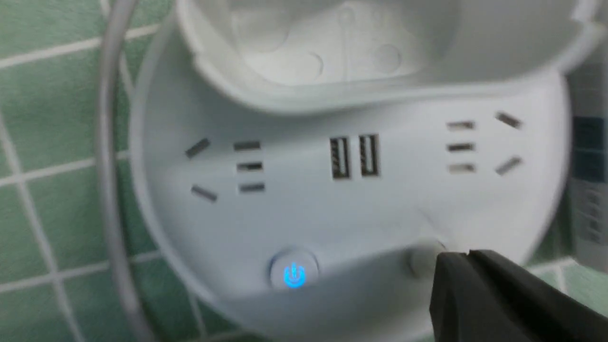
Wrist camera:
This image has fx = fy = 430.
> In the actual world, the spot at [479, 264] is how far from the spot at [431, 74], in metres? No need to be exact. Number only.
0.05
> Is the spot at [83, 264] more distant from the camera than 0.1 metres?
Yes.
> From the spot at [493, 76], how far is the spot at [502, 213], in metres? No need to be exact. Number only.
0.07
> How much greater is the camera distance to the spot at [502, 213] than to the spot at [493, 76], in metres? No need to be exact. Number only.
0.06
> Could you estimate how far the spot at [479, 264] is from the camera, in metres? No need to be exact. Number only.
0.11
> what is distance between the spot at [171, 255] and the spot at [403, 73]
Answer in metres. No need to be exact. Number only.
0.09
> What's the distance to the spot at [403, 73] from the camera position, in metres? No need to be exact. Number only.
0.12
